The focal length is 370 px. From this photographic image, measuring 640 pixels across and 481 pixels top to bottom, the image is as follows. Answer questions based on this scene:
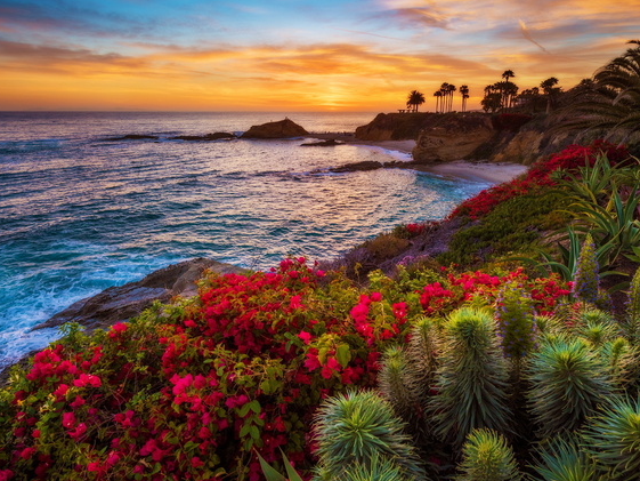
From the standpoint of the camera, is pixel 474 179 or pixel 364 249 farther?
pixel 474 179

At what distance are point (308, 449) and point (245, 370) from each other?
0.82 metres

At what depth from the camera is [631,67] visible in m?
12.3

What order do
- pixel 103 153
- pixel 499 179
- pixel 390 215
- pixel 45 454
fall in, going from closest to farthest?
pixel 45 454
pixel 390 215
pixel 499 179
pixel 103 153

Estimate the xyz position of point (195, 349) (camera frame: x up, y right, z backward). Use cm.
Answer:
(-101, -116, -351)

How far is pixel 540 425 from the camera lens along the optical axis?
1880 millimetres

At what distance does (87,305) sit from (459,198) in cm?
2541

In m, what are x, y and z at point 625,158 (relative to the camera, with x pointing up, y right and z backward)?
(2.56, 9.54, -11.56)

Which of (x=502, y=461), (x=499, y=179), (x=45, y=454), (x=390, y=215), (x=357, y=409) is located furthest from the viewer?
(x=499, y=179)

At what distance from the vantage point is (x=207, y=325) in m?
4.08

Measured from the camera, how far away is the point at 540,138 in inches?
1545

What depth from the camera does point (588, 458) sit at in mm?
1394

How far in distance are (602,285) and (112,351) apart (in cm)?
647

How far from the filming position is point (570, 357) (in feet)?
5.16

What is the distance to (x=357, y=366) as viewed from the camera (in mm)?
3284

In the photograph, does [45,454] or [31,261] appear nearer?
[45,454]

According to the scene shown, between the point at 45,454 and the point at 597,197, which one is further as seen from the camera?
the point at 597,197

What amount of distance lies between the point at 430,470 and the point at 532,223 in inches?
380

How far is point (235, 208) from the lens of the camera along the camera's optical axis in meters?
27.8

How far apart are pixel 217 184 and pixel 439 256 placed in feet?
101

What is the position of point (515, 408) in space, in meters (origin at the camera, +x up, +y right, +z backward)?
(-0.86, 1.00, -1.91)

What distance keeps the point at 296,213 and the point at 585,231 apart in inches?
830

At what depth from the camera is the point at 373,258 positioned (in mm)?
12677
